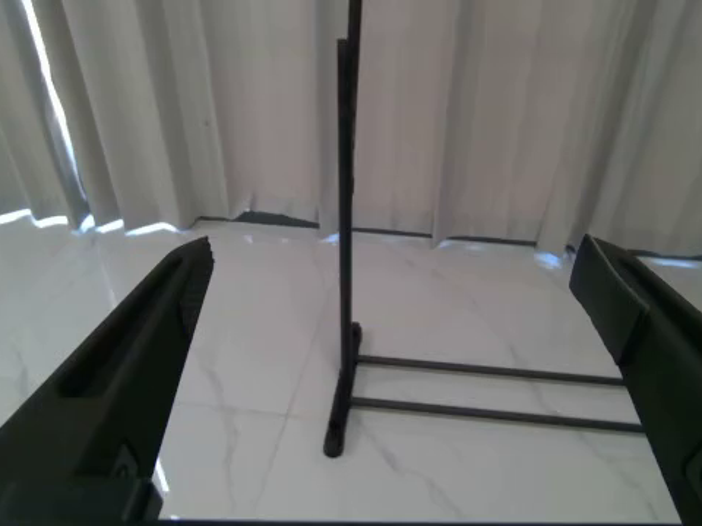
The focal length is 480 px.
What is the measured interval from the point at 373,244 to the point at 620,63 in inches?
36.51

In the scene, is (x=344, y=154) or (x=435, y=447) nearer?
(x=344, y=154)

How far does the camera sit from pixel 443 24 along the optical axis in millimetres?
1397

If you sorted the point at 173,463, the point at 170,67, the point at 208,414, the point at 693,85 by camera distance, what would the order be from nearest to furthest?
the point at 173,463
the point at 208,414
the point at 693,85
the point at 170,67

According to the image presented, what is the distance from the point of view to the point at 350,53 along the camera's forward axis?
2.366 ft

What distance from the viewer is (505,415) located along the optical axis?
40.45 inches

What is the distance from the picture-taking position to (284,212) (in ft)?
5.937

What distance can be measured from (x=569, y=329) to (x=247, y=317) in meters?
0.897

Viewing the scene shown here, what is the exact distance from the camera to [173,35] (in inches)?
59.98

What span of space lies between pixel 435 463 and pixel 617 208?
1.119 m

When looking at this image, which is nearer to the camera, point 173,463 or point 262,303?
point 173,463

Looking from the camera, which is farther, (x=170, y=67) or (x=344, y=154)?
(x=170, y=67)

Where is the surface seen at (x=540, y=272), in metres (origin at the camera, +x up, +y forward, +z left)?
(-0.032, 1.565, -0.629)

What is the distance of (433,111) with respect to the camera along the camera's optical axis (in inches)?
60.65

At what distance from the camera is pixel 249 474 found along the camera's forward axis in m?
0.905

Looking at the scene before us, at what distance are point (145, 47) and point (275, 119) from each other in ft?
1.463

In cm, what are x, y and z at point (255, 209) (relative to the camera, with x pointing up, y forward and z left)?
(20.4, 183.1, 36.5)

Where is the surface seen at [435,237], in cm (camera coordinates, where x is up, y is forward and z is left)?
(8.9, 168.4, -30.0)

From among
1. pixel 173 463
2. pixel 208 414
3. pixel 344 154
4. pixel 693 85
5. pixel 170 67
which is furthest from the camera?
pixel 170 67

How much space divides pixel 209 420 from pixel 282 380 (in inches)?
7.41

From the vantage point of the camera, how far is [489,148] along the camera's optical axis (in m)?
1.581

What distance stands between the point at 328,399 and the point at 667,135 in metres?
1.300

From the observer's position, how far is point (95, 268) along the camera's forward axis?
152.6 centimetres
